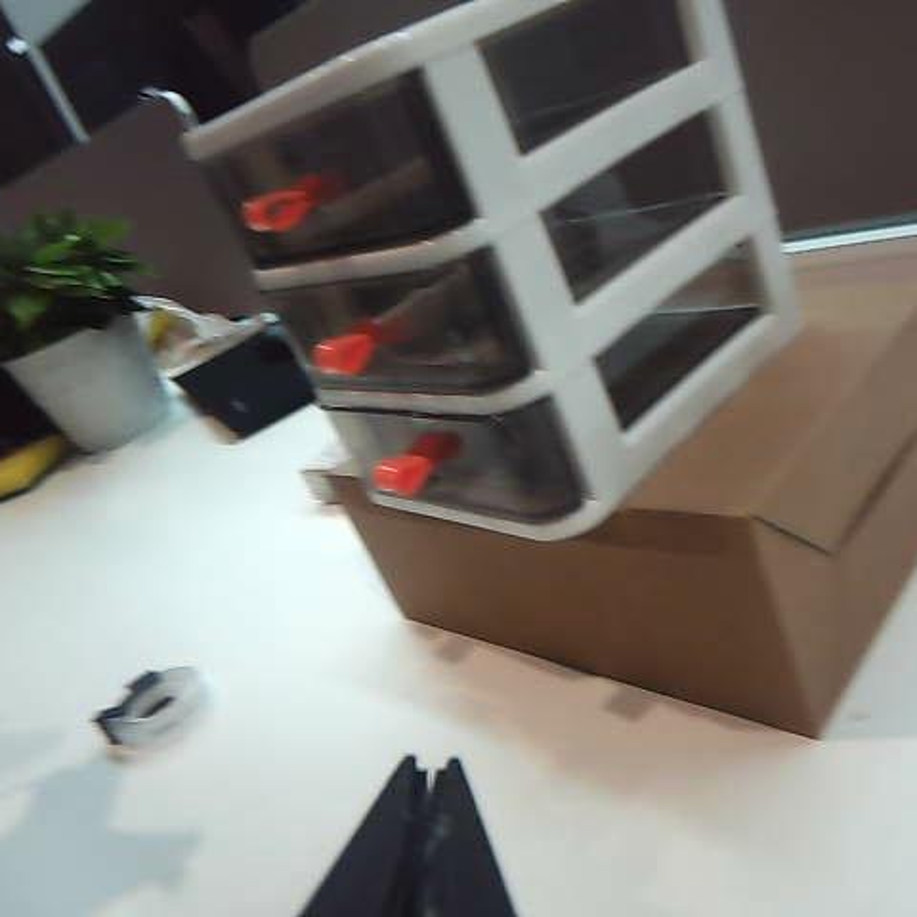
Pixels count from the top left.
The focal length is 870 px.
**Question:** Suppose you drive the end effector forward by 0.08 meters. Would you still come up short of the drawer at (501, 467)?
**Answer:** Yes

**Question:** Suppose you drive the end effector forward by 0.52 meters. Would you still come up short of the red-orange knob at (344, 354)?
**Answer:** No

**Question:** Follow the gripper's pointing line: does it get within 0.049 meters of the red-orange knob at (344, 354)?
**Answer:** No

